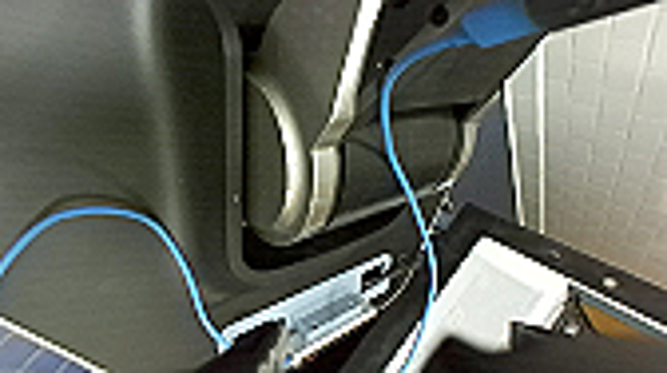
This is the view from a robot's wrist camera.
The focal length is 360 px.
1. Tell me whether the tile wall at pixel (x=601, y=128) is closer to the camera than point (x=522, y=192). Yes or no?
Yes.
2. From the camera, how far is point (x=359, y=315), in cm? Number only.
37
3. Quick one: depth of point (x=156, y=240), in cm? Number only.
24
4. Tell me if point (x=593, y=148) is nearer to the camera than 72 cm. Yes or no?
No.
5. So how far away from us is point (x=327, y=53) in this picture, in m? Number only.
0.17
